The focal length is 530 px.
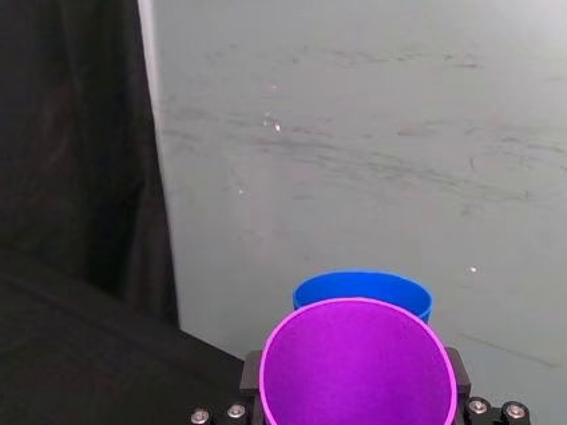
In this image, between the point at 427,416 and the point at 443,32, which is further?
the point at 443,32

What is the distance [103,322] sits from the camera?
0.596 meters

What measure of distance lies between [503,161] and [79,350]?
491 millimetres

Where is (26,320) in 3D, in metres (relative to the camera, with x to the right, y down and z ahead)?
(-0.286, 0.120, 0.602)

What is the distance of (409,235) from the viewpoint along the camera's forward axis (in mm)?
678

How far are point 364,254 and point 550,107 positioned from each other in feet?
1.035

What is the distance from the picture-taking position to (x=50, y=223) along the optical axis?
88.3cm

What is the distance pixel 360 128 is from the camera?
0.695 m

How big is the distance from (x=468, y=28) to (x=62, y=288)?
1.906ft

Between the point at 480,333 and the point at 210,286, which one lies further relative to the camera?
the point at 210,286

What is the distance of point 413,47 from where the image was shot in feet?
2.025

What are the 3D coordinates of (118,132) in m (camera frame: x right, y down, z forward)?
(-0.290, -0.141, 0.941)

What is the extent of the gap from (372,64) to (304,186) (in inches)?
8.34

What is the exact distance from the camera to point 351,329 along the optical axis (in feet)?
0.539

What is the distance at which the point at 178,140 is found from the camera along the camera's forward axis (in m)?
0.976

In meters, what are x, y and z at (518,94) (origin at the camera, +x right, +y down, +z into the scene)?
(0.251, -0.127, 0.545)

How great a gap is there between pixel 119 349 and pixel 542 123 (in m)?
0.494

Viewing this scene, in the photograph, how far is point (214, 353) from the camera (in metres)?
0.531

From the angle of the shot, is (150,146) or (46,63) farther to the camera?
(150,146)

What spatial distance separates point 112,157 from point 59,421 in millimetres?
587

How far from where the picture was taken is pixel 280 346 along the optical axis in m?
0.158

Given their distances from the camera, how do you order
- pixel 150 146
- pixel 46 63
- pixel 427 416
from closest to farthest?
pixel 427 416 < pixel 46 63 < pixel 150 146

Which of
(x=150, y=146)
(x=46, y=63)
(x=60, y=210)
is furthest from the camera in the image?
(x=150, y=146)
